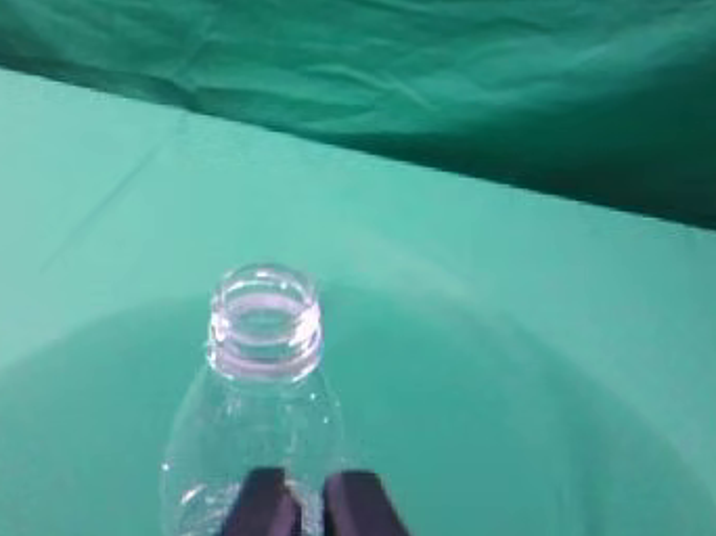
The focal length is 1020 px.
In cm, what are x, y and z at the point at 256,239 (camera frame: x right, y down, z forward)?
(-6.0, -1.7, 60.3)

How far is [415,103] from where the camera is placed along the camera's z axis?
0.699 m

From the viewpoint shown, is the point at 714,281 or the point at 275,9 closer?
the point at 714,281

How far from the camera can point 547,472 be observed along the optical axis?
0.476m

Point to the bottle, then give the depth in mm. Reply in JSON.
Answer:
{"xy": [260, 382], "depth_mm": 281}

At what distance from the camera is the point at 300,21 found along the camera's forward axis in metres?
0.701

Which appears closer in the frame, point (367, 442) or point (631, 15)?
point (367, 442)

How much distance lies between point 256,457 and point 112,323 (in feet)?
0.853

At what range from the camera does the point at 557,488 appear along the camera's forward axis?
46.9 centimetres

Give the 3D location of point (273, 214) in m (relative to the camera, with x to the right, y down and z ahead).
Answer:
(-0.052, -0.033, 0.624)

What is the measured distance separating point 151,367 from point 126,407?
2.8 cm

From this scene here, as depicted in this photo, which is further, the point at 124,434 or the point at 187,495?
the point at 124,434

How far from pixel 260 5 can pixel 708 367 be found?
0.377 meters

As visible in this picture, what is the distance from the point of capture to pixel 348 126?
72.3 cm

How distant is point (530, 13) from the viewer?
649mm

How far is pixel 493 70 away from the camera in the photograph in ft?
2.206

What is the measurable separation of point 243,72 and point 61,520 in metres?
0.391

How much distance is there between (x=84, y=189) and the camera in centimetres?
63.2
